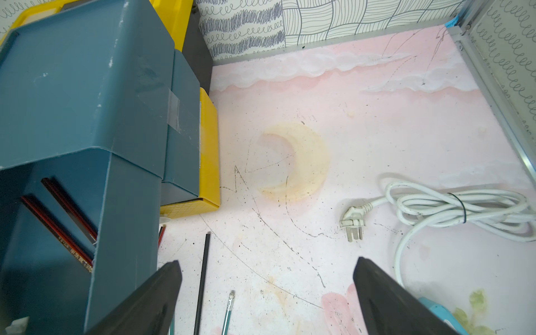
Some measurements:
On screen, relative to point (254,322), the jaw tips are higher.
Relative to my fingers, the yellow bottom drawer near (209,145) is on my left.
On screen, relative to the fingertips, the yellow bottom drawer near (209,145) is higher.
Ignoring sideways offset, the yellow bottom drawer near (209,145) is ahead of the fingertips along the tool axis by 24.6 centimetres.
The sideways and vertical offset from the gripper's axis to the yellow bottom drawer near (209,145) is 10.1 centimetres to the left and 3.2 centimetres down.
